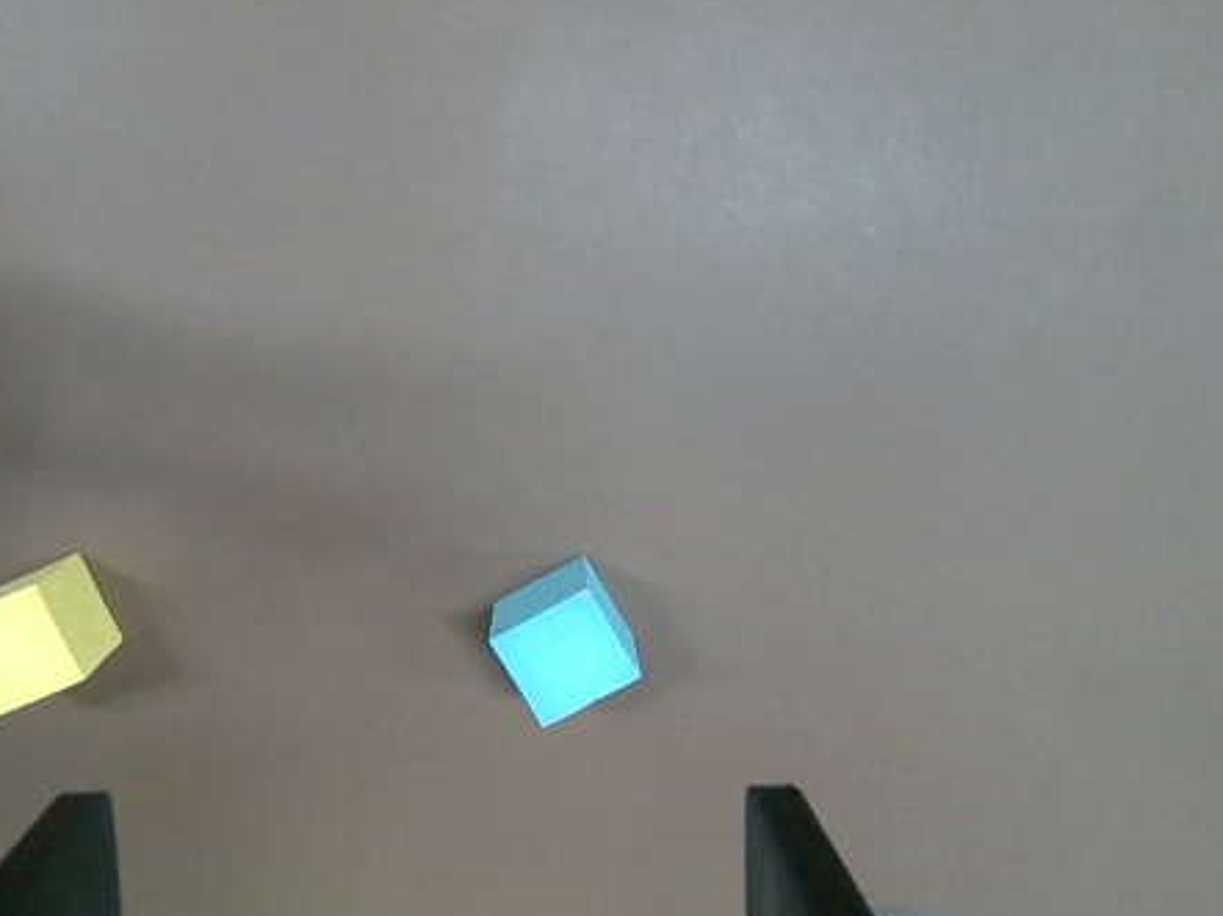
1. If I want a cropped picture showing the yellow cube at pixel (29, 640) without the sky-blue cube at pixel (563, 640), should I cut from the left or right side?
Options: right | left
right
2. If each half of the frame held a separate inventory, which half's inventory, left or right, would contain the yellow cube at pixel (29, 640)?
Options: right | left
left
